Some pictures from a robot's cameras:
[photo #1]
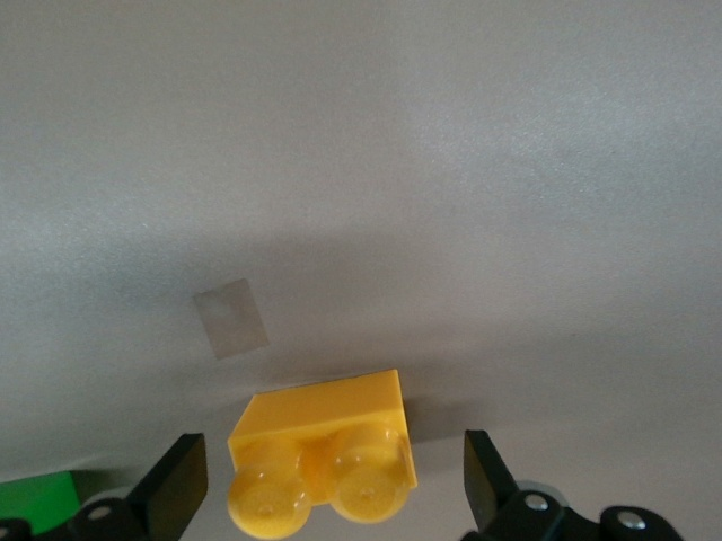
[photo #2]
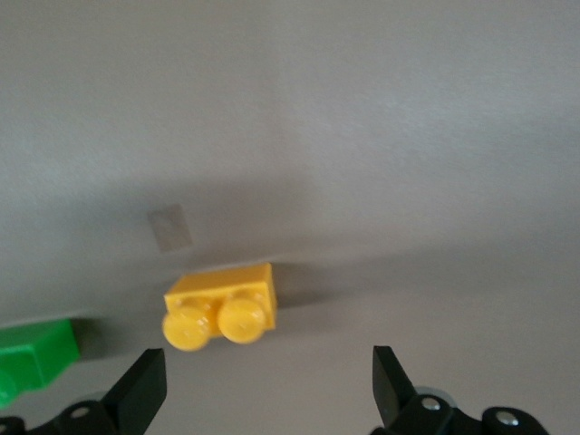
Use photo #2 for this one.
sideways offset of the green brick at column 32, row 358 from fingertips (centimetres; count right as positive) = -15.2
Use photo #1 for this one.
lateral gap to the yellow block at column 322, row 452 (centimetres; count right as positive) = -0.5
